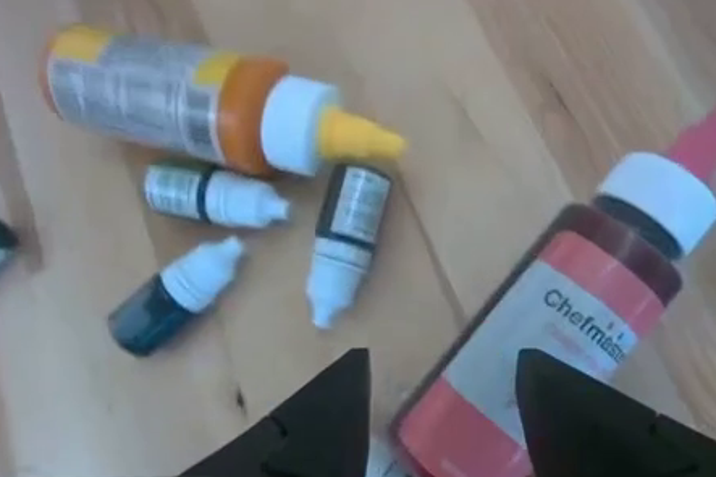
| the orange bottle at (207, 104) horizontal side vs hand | left |
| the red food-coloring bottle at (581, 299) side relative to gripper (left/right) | right |
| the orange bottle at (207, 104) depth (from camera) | 150 millimetres |
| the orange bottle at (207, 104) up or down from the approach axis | up |
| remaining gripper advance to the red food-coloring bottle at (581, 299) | 14 millimetres |
